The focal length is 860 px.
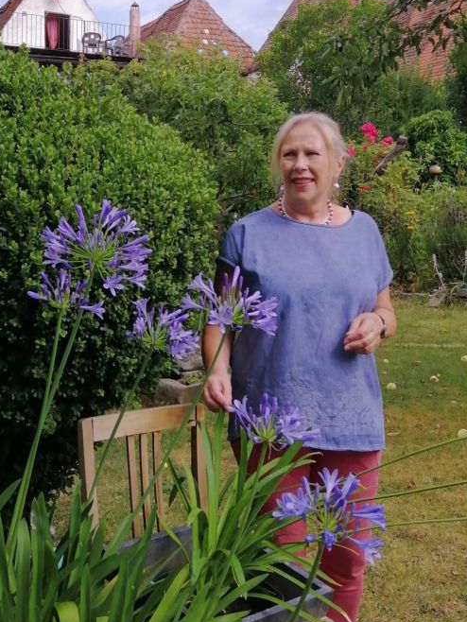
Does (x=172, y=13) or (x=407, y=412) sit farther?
(x=172, y=13)

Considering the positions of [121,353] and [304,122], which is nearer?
[304,122]

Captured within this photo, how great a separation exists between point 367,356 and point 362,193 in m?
10.1

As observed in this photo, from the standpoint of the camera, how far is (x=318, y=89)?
20.5 m

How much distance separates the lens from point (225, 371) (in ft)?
8.01

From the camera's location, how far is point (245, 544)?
162cm

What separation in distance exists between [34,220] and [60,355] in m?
0.53

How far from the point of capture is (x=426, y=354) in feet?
27.0

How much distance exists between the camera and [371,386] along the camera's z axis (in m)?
2.76

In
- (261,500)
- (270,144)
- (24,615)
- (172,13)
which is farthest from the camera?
(172,13)

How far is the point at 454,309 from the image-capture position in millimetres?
10573

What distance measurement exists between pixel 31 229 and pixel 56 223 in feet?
0.35

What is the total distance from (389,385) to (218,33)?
2170 centimetres

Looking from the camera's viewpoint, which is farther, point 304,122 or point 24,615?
point 304,122

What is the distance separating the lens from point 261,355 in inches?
105

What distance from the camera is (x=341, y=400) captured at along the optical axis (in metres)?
2.68

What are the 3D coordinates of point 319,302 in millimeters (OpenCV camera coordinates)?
(261, -27, 2650)

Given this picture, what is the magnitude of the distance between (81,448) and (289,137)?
1.17 metres

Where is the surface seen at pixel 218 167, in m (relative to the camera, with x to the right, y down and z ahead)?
(-0.14, -1.34, 7.97)

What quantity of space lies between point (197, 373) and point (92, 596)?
203 inches

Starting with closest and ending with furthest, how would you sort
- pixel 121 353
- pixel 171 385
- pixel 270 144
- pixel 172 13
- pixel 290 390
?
pixel 290 390 → pixel 121 353 → pixel 171 385 → pixel 270 144 → pixel 172 13

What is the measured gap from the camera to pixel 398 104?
67.3ft

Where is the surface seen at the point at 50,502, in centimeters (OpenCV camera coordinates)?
(-73, 76, 350)
